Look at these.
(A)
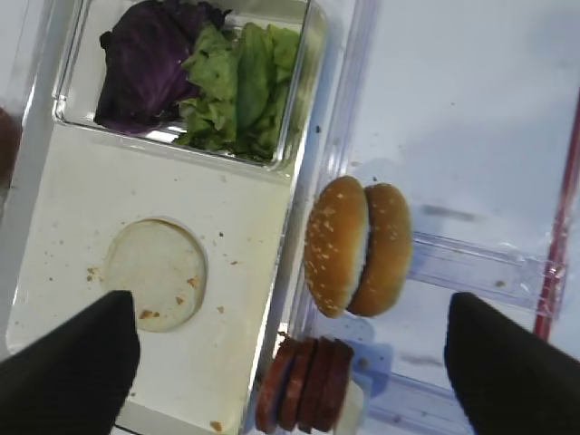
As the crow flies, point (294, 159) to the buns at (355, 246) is 13 cm.
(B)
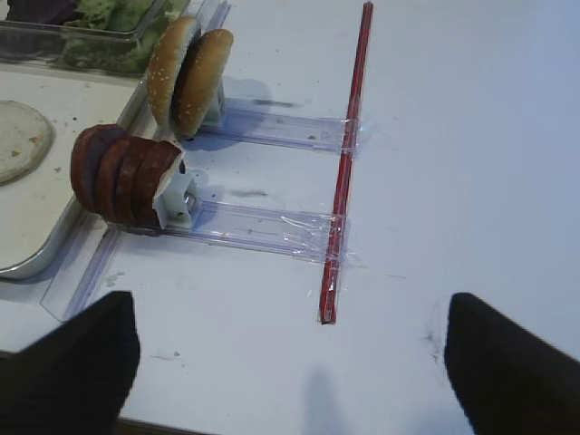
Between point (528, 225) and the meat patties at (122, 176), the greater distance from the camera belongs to point (528, 225).
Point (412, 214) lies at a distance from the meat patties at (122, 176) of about 21 cm.
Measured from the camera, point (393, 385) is 27 cm away.
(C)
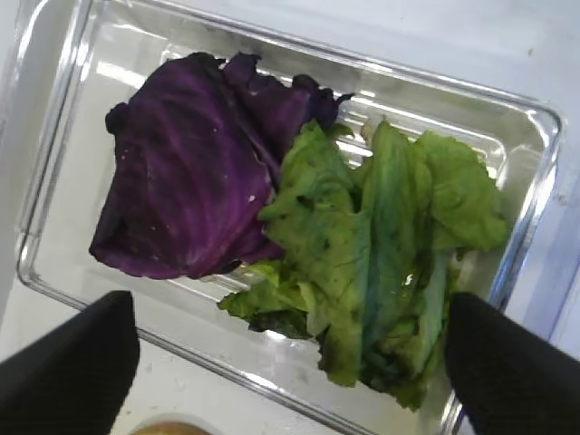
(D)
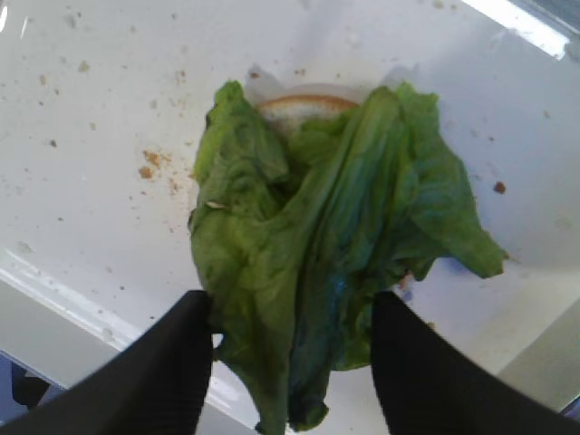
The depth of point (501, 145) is 15 cm.
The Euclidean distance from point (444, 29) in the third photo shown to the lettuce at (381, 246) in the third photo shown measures 11 cm.
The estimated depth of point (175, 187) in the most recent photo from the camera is 18 cm.
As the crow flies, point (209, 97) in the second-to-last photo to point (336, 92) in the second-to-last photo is 6 cm.
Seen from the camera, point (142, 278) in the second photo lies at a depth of 31 cm.
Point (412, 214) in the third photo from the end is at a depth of 35 cm.
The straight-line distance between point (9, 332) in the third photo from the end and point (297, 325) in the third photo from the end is 19 cm.
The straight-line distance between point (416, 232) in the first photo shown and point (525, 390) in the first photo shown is 26 cm.
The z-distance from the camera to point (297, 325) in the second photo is 29 cm.
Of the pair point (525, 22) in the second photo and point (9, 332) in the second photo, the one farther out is point (525, 22) in the second photo.
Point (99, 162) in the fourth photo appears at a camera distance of 18 cm.
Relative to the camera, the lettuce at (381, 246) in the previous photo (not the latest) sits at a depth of 18 cm.
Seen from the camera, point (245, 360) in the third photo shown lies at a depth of 23 cm.
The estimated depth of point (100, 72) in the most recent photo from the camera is 16 cm.
